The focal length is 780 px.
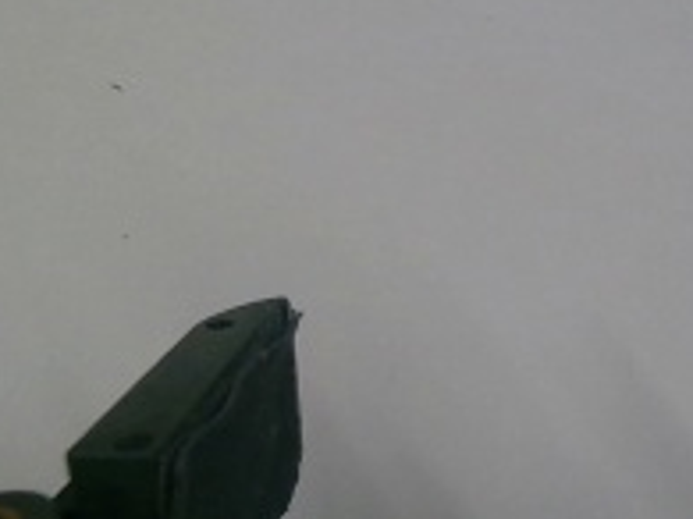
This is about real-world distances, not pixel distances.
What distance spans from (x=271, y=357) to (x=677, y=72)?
199 millimetres

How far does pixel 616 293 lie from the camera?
0.172m

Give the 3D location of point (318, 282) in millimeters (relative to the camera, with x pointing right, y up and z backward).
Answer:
(-5, -5, -160)

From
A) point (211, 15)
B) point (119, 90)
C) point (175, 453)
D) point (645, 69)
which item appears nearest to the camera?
point (175, 453)

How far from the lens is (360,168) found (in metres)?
0.182

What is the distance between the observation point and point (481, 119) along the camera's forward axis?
0.662ft

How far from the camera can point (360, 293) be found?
0.524 feet

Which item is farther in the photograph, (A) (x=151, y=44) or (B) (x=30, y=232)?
(A) (x=151, y=44)

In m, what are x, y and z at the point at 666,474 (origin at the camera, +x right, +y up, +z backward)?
(0.063, -0.043, -0.143)

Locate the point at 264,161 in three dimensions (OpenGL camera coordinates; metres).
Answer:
(-0.017, 0.021, -0.179)

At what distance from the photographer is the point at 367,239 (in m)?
0.169

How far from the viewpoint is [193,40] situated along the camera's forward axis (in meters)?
0.200

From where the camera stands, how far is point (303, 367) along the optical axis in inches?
5.78

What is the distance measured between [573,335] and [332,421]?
5.7 cm

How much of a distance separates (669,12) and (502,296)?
6.11 inches

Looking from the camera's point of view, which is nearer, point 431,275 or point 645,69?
point 431,275

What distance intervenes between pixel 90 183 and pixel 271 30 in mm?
68

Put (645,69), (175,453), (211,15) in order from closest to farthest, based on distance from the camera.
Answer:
1. (175,453)
2. (211,15)
3. (645,69)

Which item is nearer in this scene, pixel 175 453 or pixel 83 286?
pixel 175 453

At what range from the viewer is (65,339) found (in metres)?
0.144

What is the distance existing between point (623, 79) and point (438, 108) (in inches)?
2.64

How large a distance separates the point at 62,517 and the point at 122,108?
12.8cm

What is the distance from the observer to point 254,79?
0.195 m
